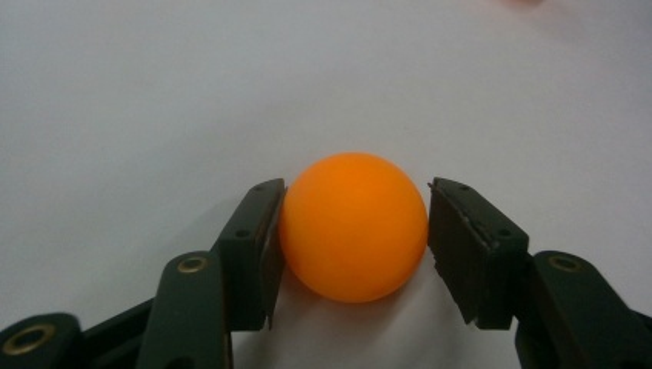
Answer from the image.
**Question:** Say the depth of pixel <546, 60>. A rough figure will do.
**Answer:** Estimated at 18 centimeters.

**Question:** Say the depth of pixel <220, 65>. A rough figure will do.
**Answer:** Estimated at 15 centimeters.

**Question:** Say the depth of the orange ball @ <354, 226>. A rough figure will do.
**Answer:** Estimated at 7 centimeters.

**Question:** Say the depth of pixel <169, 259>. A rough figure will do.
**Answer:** Estimated at 10 centimeters.

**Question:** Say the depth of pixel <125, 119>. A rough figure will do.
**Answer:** Estimated at 13 centimeters.

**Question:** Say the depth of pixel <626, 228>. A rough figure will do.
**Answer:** Estimated at 13 centimeters.

